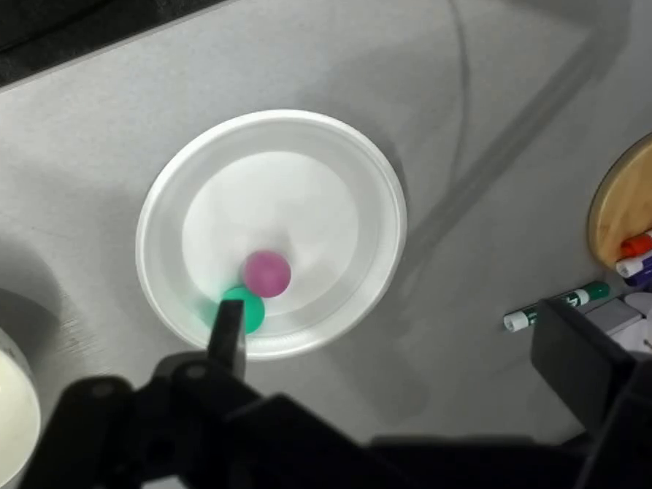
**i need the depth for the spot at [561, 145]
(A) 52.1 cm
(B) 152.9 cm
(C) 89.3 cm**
A

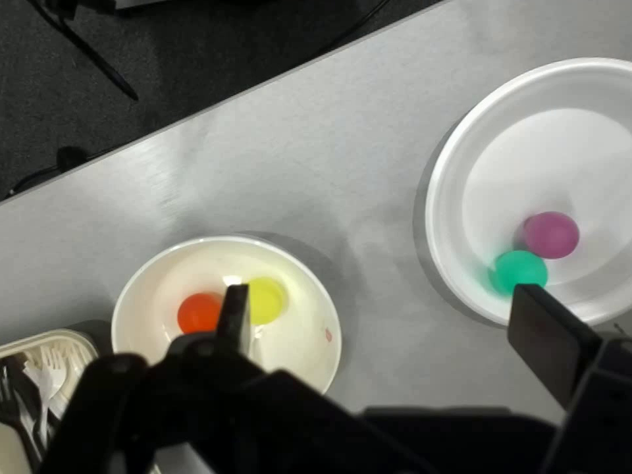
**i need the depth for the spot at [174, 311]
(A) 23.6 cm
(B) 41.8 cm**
B

